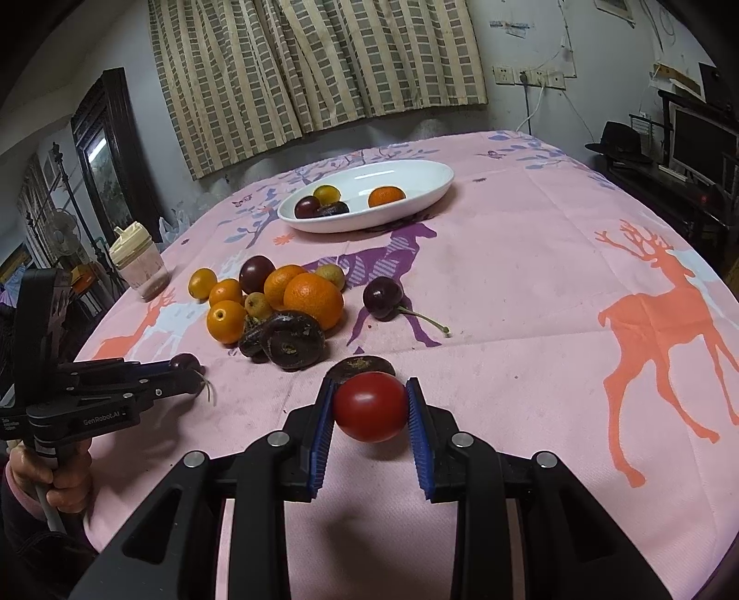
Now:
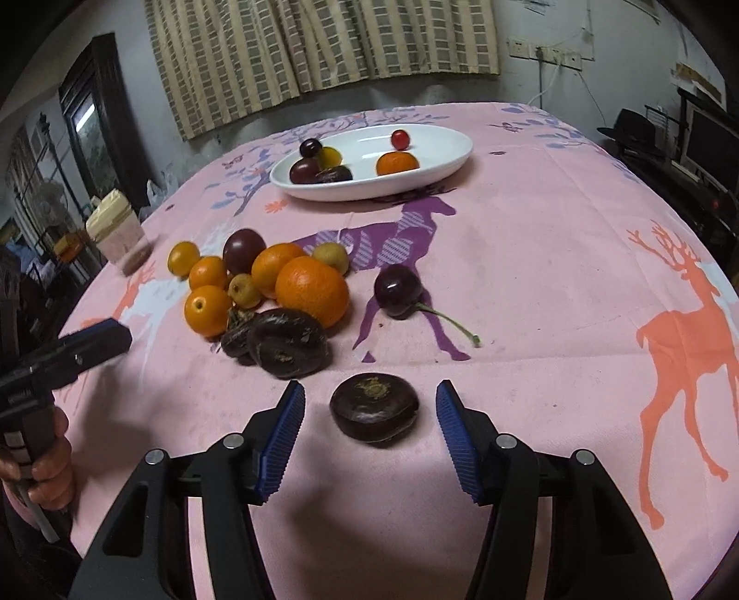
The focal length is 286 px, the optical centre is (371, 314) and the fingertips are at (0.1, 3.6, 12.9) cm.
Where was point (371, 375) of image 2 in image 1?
[358, 356]
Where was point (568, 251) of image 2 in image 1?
[537, 256]
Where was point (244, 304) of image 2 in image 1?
[258, 316]
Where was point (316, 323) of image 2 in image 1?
[315, 322]
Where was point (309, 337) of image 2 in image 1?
[309, 331]
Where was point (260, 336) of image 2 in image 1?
[270, 332]
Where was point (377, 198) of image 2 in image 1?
[369, 228]
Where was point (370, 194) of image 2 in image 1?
[363, 224]
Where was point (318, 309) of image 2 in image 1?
[317, 311]
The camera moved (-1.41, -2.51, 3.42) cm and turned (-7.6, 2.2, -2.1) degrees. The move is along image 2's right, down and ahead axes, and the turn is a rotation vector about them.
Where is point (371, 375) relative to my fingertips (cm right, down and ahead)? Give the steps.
Same point in image 1: (358, 356)
Lens distortion: small
Without the rotation = (358, 356) rotated by (7.6, -2.2, 2.1) degrees = (346, 317)
Shift in y = 317 - 375 = -58 px
Pixels from centre = 317 - 314 = 3 px
Depth = (focal length · move down - pixels from centre · move ahead) / shift = (286 · (-2.51) - 3 · 3.42) / (-58) = (-717.86 - 10.26) / (-58) = -728.12 / (-58) = 12.6 cm
Right of the camera = (x - centre x) · depth / focal length = (371 - 371) · 12.6 / 286 = 0.0 cm
Down from the camera = (y - centre y) · depth / focal length = (375 - 314) · 12.6 / 286 = 2.7 cm
Offset = (right, down, depth) - fingertips = (0.0, 2.7, 12.6) - (0.1, 3.6, 12.9) = (-0.1, -0.9, -0.3) cm
Between the fingers? yes
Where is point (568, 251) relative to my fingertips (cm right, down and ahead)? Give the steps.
Same point in image 1: (537, 256)
Lens distortion: too large to triangulate
Depth by eye ≈ 17.3 cm
Right of the camera ≈ 14.9 cm
Down from the camera ≈ -4.8 cm
Offset = (right, down, depth) - fingertips = (14.9, -4.8, 17.3) - (0.1, 3.6, 12.9) = (14.8, -8.4, 4.4) cm
Between the fingers? no
